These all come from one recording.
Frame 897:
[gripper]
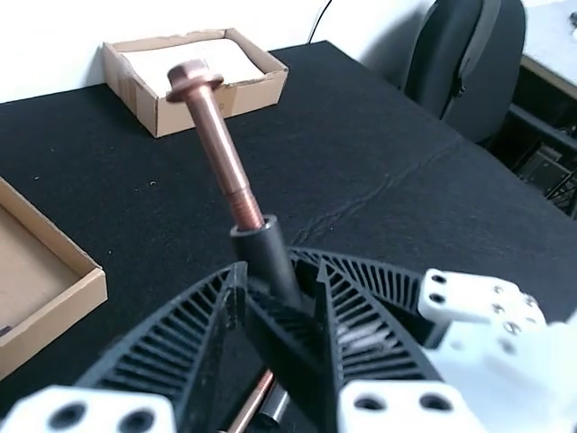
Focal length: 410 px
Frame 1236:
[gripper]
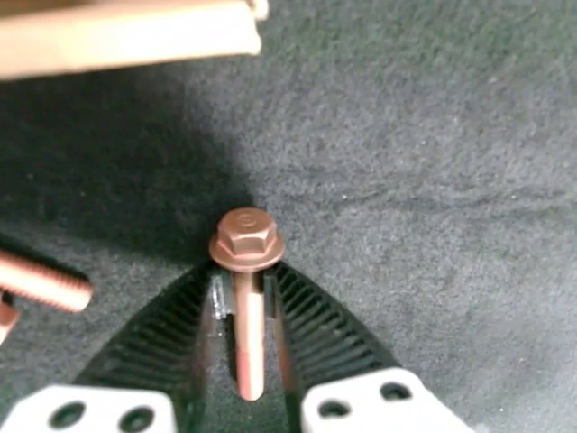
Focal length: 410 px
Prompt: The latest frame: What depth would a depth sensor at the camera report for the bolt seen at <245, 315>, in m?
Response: 0.124 metres

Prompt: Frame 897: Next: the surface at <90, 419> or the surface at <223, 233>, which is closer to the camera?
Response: the surface at <90, 419>

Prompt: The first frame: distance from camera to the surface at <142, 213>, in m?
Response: 0.362 metres

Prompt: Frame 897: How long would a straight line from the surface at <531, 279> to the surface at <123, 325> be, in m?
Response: 0.390 metres

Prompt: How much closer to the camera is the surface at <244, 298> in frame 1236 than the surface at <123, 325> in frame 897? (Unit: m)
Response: 0.183 metres

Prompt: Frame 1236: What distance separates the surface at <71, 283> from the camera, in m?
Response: 0.126 metres

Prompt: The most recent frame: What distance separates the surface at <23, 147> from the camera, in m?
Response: 0.112 metres

